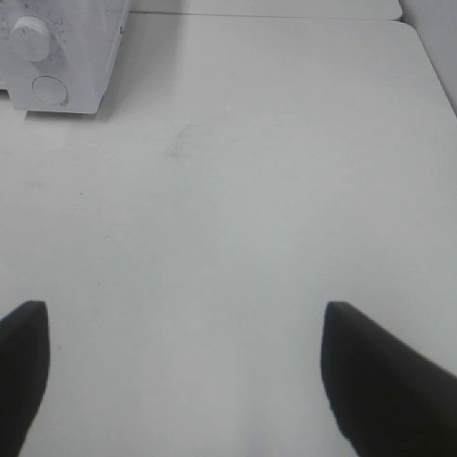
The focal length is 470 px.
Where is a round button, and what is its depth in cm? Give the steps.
Pixel: (29, 35)
Opposite edges: (9, 39), (51, 39)
Size in the image = 51 - 9 = 42 px
Physical size ≈ 3.8 cm
Distance from the camera = focal length · physical size / size in the image = 470 · 3.8 / 42 = 42.5 cm
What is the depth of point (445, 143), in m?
0.508
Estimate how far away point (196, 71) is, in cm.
59.4
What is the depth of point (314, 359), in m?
0.354
